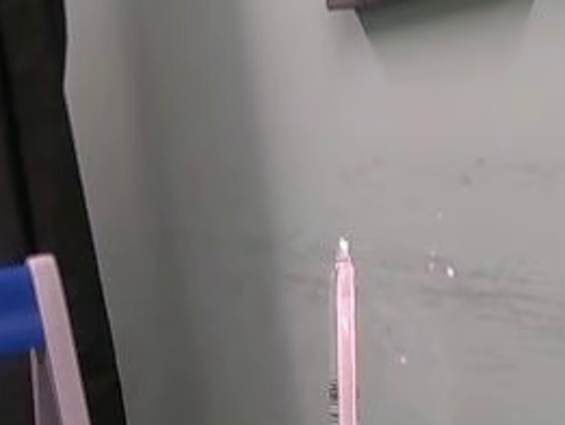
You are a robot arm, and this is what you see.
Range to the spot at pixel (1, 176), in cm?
Around 101.3 centimeters.

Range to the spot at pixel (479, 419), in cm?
Around 88.4 centimeters.

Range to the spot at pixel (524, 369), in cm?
Around 82.6 centimeters.

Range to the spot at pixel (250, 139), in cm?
Around 114.1 centimeters.

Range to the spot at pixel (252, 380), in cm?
Around 123.1 centimeters.

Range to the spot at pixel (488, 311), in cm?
Around 85.4 centimeters.

